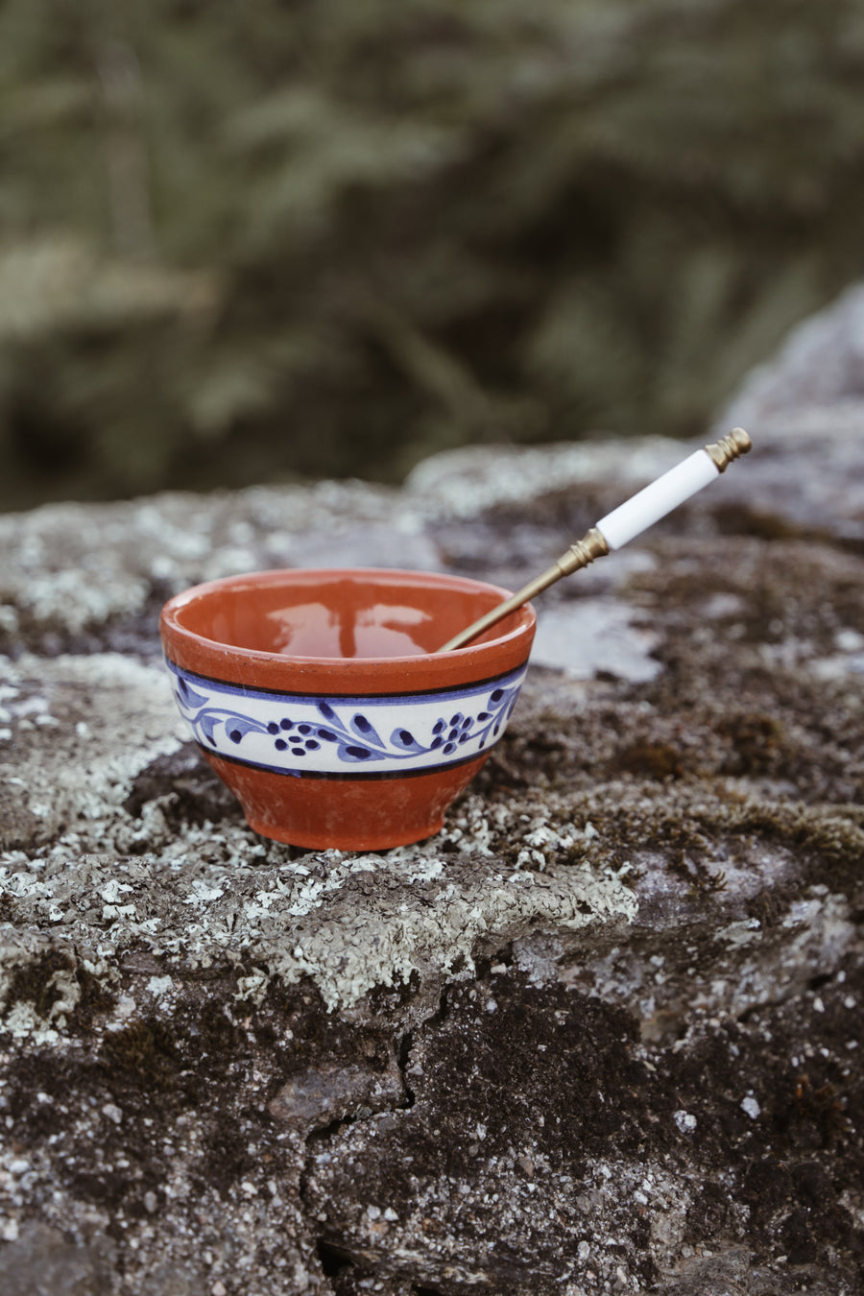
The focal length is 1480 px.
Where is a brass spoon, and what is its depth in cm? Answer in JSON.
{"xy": [622, 524], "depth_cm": 46.9}
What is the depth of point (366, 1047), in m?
0.448
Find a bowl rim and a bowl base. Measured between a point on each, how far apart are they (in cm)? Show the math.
Bowl rim: pixel (341, 663), depth ≈ 44.7 cm
Bowl base: pixel (345, 806), depth ≈ 47.2 cm
Difference in the image plane ≈ 4.6 cm
Depth difference = 47.2 - 44.7 = 2.5 cm
Total distance = √(difference in the image plane² + depth difference²) = √(4.6² + 2.5²) = 5.2 cm
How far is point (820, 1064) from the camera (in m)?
0.488
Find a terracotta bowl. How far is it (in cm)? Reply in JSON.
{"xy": [345, 696], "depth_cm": 44.8}
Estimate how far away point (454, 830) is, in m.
0.509
